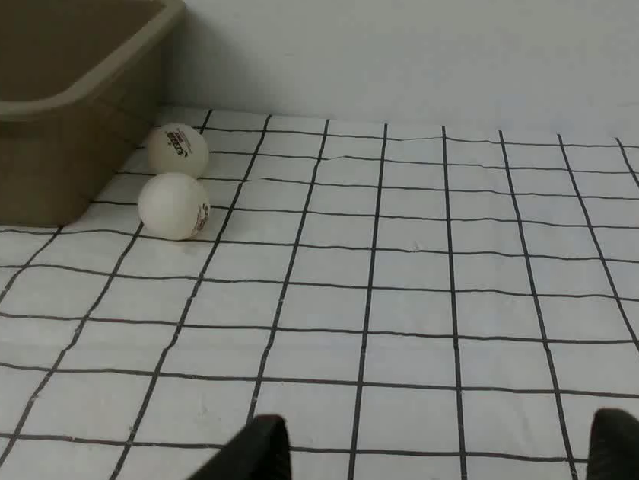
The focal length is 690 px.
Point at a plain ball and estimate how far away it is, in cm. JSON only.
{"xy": [172, 201], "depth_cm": 40.7}
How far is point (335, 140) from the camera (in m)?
0.557
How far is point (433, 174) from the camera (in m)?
0.524
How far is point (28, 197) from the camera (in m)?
0.403
